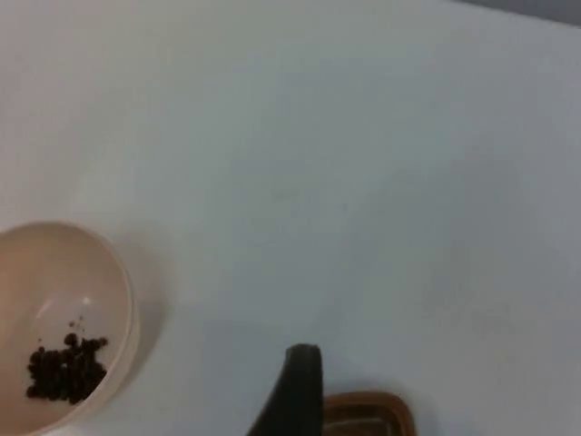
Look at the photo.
| the bowl near (55, 317) distance from viewpoint | 423 millimetres |
| the surface at (536, 54) distance from viewpoint | 459 millimetres |
| more distant: the surface at (21, 399) or the surface at (144, 22) | the surface at (144, 22) |
